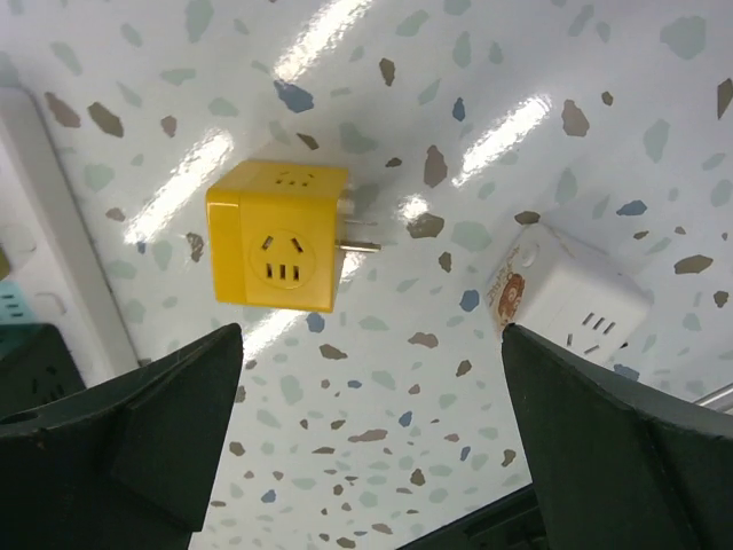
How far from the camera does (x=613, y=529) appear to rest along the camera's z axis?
81 millimetres

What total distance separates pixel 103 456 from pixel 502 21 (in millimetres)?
230

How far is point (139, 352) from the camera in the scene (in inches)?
12.40

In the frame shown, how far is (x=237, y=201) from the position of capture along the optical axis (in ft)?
0.644

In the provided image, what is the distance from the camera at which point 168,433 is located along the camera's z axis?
9.7cm

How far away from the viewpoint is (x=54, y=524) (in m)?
0.065

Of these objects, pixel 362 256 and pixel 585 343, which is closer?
pixel 585 343

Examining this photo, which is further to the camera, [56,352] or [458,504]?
[458,504]

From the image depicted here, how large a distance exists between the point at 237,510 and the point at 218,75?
0.351m

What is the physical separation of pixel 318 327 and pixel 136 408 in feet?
0.703

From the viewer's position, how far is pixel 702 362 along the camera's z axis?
0.298 m

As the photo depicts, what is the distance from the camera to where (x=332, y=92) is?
229 millimetres

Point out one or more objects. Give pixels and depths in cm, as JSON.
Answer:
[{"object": "white adapter", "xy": [573, 297], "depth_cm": 21.5}, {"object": "yellow cube", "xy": [275, 236], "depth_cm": 20.3}]

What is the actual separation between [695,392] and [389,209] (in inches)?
9.89

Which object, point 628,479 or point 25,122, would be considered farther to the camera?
point 25,122

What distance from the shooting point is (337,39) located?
0.713ft

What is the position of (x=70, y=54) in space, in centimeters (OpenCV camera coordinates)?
(-15.4, -11.5, 22.5)

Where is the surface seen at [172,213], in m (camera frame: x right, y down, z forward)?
(-0.120, -0.040, 0.264)
